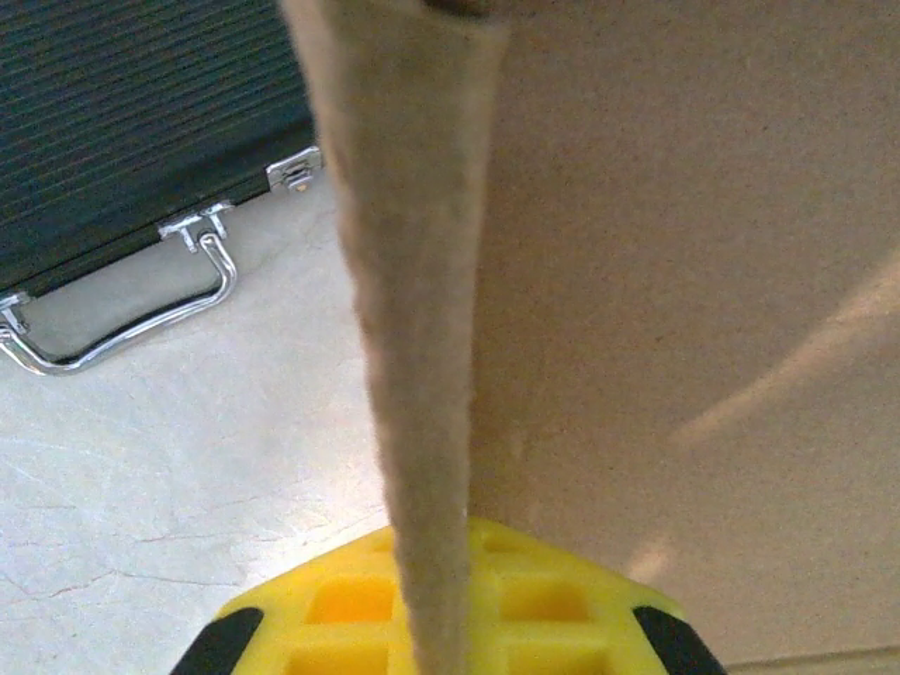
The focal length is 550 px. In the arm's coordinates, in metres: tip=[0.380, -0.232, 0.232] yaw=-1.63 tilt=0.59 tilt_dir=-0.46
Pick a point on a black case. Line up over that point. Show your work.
Black case: pixel (151, 111)
Spot straight below the gripper: (346, 437)
Offset right in the picture ≈ -0.083 m
Offset up in the picture ≈ 0.137 m
Picture right, in the arm's axes = (cos(yaw), sin(yaw)) = (cos(-1.63), sin(-1.63)) = (-0.059, -0.998)
Picture up, in the arm's axes = (-sin(yaw), cos(yaw)) = (0.998, -0.059)
Move = offset right × picture right + offset up × picture up = -0.083 × (-0.059, -0.998) + 0.137 × (0.998, -0.059) = (0.142, 0.075) m
Target = tip + move = (0.380, -0.232) + (0.142, 0.075) = (0.522, -0.157) m
Distance to move = √(0.142² + 0.075²) = 0.161 m
Lined up before moving (within 0.02 m)? 0.161 ≥ 0.02, so no
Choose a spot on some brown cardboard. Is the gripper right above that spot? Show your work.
Brown cardboard: pixel (689, 324)
Spot straight below the gripper: (346, 437)
Offset right in the picture ≈ 0.067 m
Offset up in the picture ≈ 0.041 m
Picture right, in the arm's axes = (cos(yaw), sin(yaw)) = (cos(-1.63), sin(-1.63)) = (-0.059, -0.998)
Picture up, in the arm's axes = (-sin(yaw), cos(yaw)) = (0.998, -0.059)
Move = offset right × picture right + offset up × picture up = 0.067 × (-0.059, -0.998) + 0.041 × (0.998, -0.059) = (0.037, -0.069) m
Target = tip + move = (0.380, -0.232) + (0.037, -0.069) = (0.417, -0.301) m
Distance to move = √(0.037² + (-0.069)²) = 0.078 m
Lined up (within 0.02 m)? 0.078 ≥ 0.02, so no
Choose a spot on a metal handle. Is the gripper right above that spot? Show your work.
Metal handle: pixel (220, 291)
Spot straight below the gripper: (346, 437)
Offset right in the picture ≈ -0.064 m
Offset up in the picture ≈ 0.074 m
Picture right, in the arm's axes = (cos(yaw), sin(yaw)) = (cos(-1.63), sin(-1.63)) = (-0.059, -0.998)
Picture up, in the arm's axes = (-sin(yaw), cos(yaw)) = (0.998, -0.059)
Move = offset right × picture right + offset up × picture up = -0.064 × (-0.059, -0.998) + 0.074 × (0.998, -0.059) = (0.078, 0.060) m
Target = tip + move = (0.380, -0.232) + (0.078, 0.060) = (0.458, -0.172) m
Distance to move = √(0.078² + 0.060²) = 0.098 m
Lined up (within 0.02 m)? 0.098 ≥ 0.02, so no
